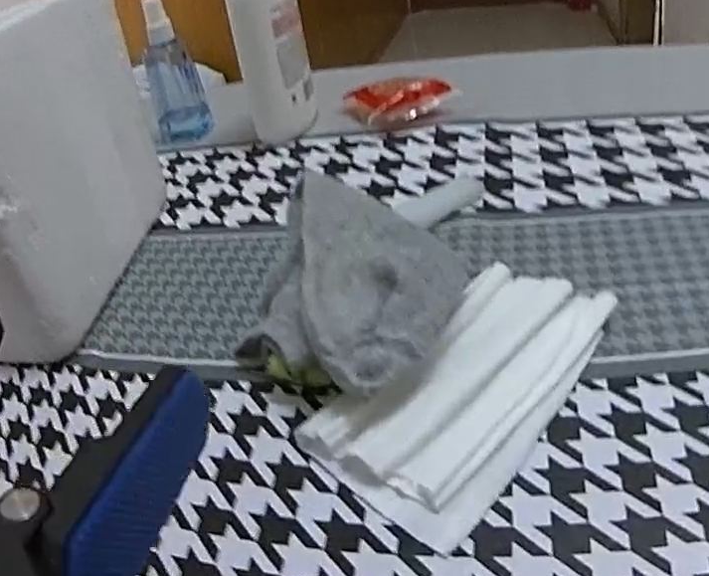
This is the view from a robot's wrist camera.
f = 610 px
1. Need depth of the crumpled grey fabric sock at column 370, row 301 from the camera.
22.9cm
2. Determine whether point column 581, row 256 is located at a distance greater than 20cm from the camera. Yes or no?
yes
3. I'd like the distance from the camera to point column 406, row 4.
360.8cm
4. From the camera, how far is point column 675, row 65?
45.4cm
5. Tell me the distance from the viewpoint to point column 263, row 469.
22.4cm
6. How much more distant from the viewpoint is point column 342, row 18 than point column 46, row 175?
208.6cm
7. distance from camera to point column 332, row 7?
224.6cm
